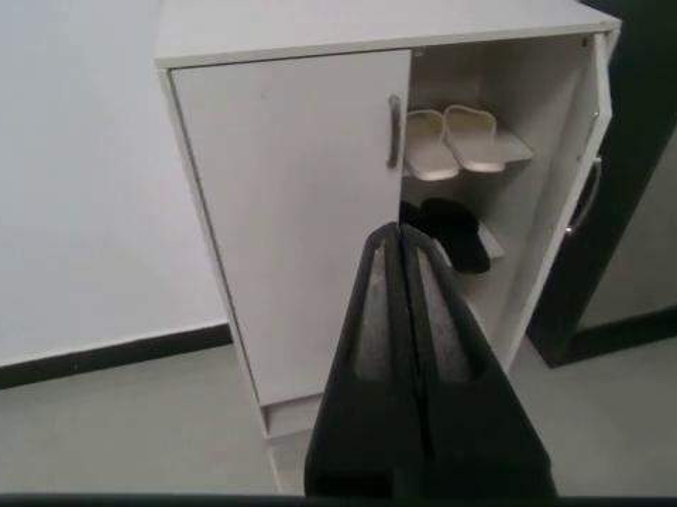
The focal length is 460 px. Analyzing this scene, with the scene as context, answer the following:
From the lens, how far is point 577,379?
97.8 cm

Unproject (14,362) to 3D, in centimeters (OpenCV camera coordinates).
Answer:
(-64.8, 21.9, 95.1)

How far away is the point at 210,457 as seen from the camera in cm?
87.3

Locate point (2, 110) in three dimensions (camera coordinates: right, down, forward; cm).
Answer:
(-45.3, -19.3, 64.6)

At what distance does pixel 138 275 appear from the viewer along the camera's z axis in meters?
0.880

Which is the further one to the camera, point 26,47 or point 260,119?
point 26,47

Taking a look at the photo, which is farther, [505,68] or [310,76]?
[505,68]

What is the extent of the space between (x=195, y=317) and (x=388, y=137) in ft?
2.146

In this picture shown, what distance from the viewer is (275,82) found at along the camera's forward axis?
42.7cm

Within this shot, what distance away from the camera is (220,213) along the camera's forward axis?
19.79 inches

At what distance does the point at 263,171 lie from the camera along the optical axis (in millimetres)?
484

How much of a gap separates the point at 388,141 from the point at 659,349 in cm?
93.4

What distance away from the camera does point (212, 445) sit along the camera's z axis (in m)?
0.888

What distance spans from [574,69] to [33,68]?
26.75 inches

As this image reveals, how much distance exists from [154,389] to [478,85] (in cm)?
86.3

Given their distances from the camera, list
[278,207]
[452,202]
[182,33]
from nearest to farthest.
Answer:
1. [182,33]
2. [278,207]
3. [452,202]

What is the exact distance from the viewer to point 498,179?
764 mm

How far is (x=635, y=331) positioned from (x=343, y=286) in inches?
28.84

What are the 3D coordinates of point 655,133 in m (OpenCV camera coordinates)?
(0.445, -0.170, 0.630)

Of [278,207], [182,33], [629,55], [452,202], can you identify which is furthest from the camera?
[452,202]

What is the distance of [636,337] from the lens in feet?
3.265

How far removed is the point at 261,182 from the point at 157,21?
0.962 ft
